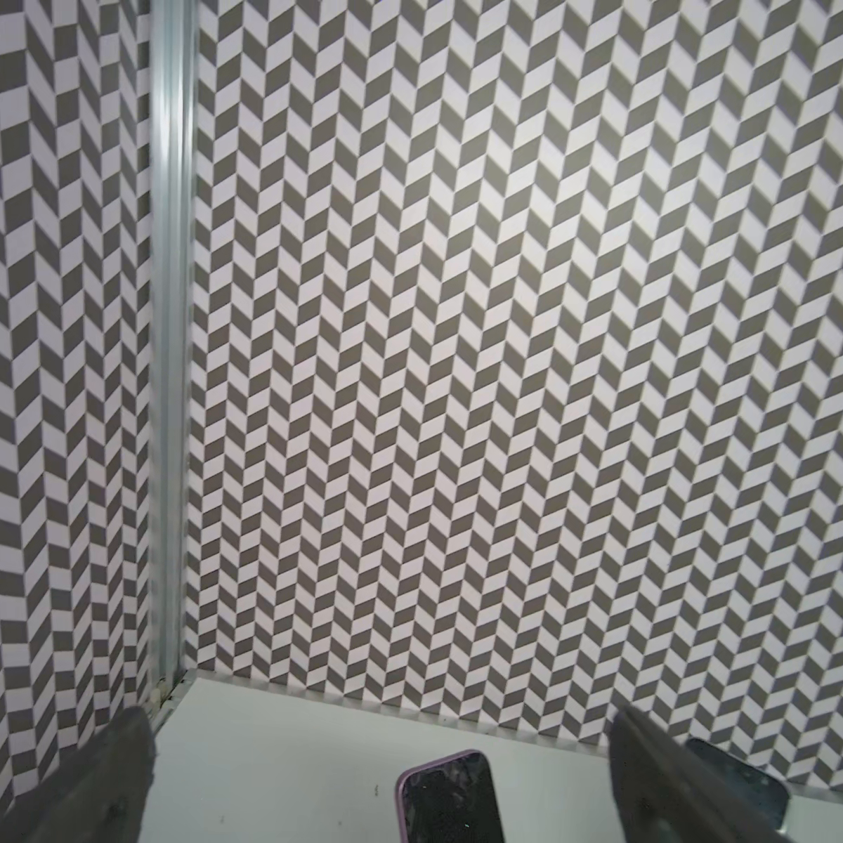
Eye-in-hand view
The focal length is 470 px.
<question>If I'm the end effector, what's the offset to the purple-rimmed phone from my fingertips in inches?</question>
<answer>right: 2.2; down: 9.2; forward: 4.4</answer>
